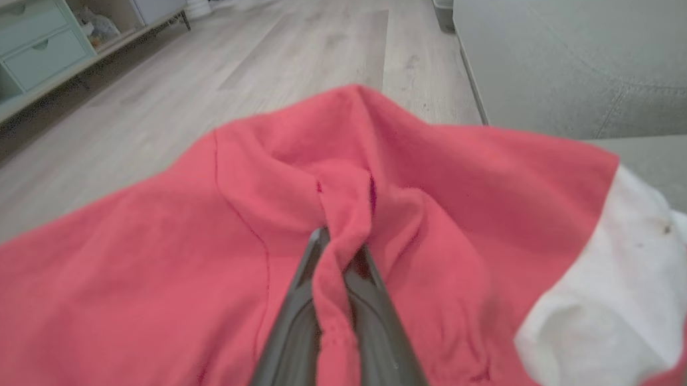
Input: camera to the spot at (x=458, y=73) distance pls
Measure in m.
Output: ~1.180 meters
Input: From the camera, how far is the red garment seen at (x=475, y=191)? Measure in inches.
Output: ~5.0 inches
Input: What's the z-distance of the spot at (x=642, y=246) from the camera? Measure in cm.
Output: ~10.9 centimeters
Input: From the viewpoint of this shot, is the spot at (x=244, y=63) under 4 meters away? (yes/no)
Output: yes
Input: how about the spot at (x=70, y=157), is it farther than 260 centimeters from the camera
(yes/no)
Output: no
